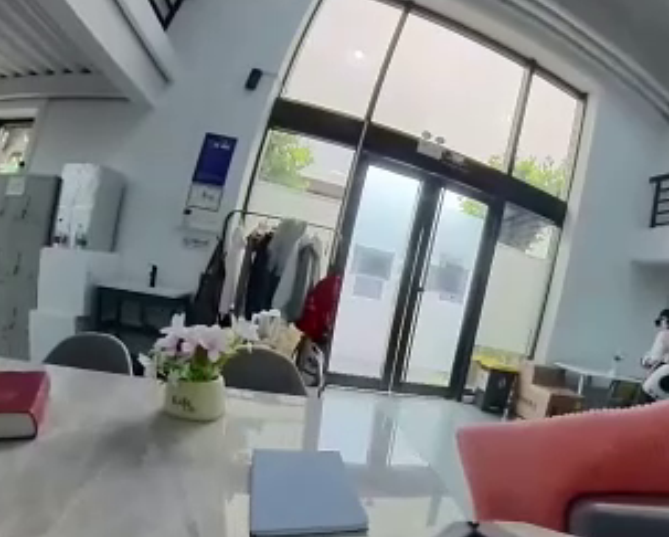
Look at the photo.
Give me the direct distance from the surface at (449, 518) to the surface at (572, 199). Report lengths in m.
4.36m
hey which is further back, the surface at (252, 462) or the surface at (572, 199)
The surface at (572, 199)
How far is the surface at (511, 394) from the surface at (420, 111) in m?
3.40m
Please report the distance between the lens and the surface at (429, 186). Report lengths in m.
3.71m
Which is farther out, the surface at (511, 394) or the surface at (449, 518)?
The surface at (511, 394)
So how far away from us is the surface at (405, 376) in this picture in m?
3.55m
